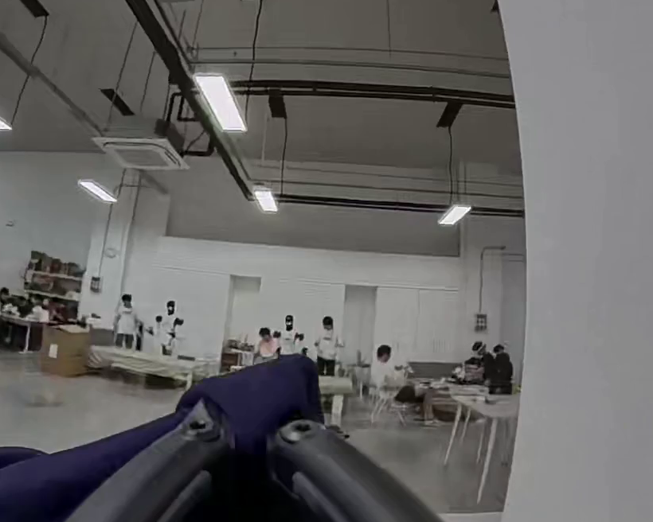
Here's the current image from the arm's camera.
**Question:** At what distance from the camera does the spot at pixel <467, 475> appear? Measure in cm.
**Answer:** Roughly 415.2 cm.

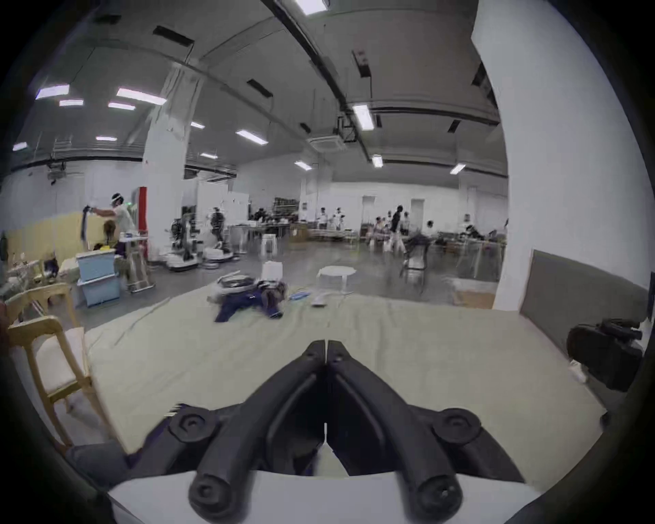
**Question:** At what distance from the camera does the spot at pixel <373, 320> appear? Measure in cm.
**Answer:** Roughly 78.6 cm.

